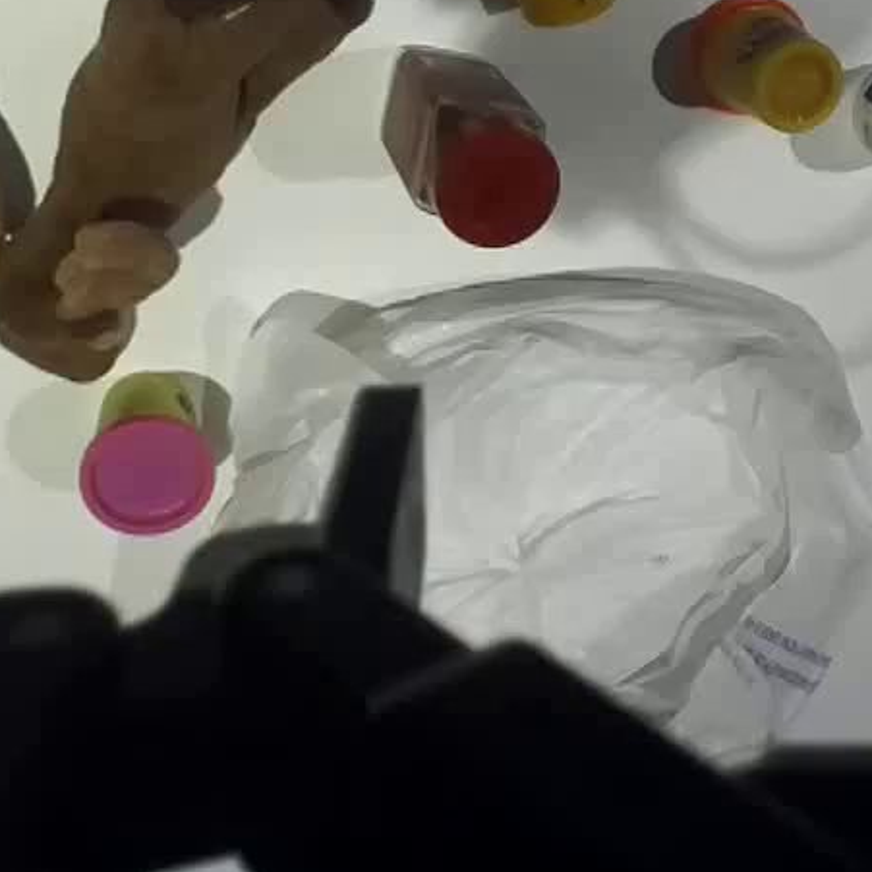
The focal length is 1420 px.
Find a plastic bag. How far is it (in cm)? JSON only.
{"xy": [652, 526], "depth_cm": 67.2}
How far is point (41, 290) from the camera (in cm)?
50.3
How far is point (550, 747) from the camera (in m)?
0.088
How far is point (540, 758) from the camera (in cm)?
8.7
